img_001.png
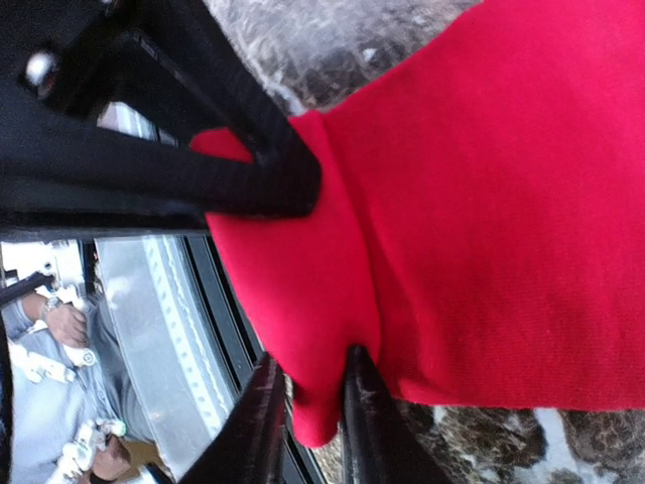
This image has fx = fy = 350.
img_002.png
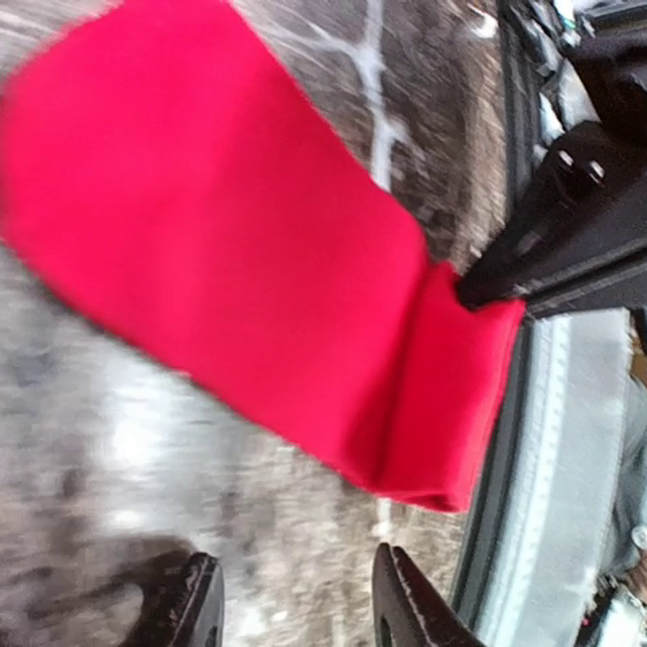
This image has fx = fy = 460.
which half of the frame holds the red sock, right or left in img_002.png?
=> left
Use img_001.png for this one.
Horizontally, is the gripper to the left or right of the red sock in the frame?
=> left
